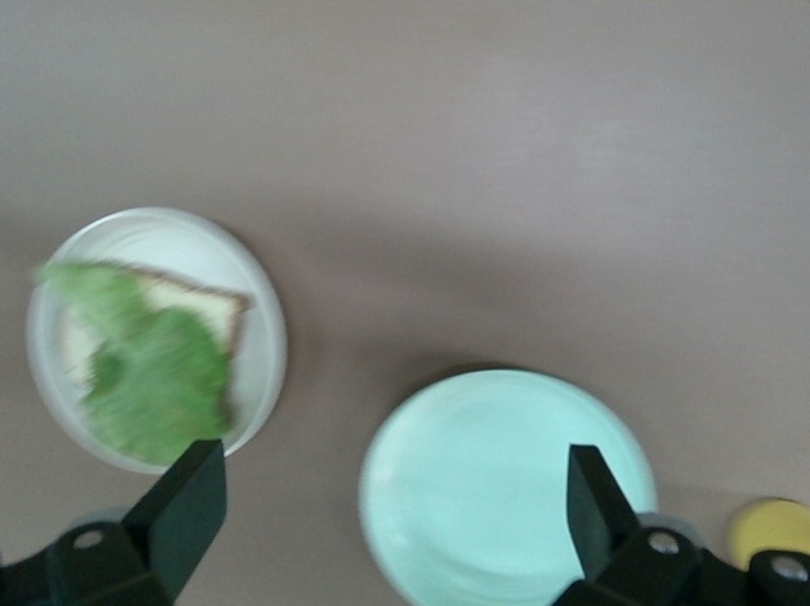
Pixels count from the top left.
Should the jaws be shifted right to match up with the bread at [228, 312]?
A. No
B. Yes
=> A.
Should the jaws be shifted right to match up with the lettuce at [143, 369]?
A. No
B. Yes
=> A.
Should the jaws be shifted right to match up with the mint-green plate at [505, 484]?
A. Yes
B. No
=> A.
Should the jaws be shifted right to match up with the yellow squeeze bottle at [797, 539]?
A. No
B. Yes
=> B.
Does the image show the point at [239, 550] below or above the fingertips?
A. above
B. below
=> B.
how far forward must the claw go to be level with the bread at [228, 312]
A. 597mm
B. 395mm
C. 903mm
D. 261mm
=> D.
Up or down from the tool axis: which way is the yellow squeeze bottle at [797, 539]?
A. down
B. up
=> A.
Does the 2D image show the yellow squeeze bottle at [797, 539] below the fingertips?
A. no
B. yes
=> B.
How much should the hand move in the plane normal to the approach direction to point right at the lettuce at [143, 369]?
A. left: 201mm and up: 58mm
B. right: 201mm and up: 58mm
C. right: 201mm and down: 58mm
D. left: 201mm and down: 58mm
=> D.
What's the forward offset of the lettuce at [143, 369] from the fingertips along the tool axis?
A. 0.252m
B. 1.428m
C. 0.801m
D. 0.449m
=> A.
